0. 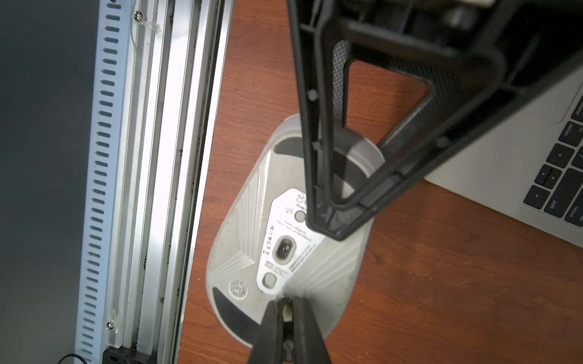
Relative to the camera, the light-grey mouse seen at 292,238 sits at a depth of 9 cm.
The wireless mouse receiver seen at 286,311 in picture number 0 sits 9 cm from the camera.
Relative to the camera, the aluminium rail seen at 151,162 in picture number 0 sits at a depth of 26 cm.
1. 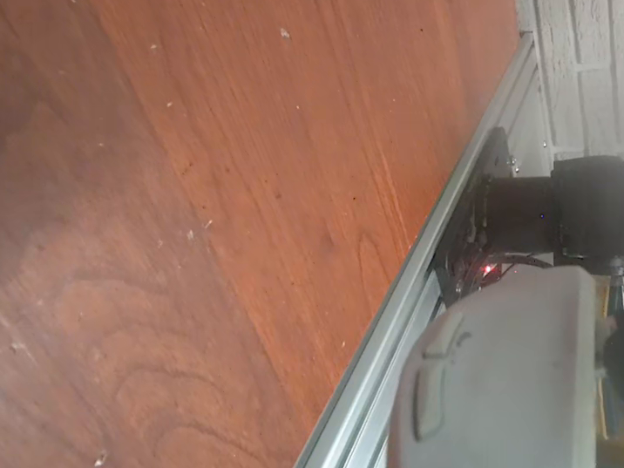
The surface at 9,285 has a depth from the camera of 19 cm.
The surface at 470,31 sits 49 cm from the camera.
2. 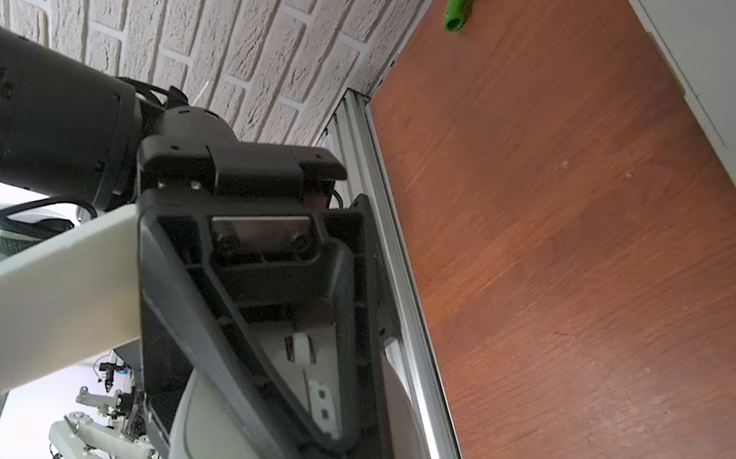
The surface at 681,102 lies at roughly 27 cm from the camera.
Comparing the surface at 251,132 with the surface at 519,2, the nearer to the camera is the surface at 519,2.
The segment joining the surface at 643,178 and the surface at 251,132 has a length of 57 cm.
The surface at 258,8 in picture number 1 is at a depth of 27 cm.
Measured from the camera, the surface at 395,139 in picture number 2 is 53 cm away.
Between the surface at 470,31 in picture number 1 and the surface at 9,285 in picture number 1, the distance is 40 cm.
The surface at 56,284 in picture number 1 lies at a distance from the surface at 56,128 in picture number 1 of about 4 cm.
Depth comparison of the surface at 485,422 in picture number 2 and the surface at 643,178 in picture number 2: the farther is the surface at 485,422 in picture number 2.
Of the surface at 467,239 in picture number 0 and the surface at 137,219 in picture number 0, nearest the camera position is the surface at 467,239 in picture number 0.
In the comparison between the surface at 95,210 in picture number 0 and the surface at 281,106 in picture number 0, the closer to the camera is the surface at 281,106 in picture number 0.
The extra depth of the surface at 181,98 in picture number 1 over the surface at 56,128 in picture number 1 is 4 cm.
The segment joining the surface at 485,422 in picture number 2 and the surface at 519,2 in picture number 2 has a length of 34 cm.
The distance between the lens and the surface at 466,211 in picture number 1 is 46 cm.
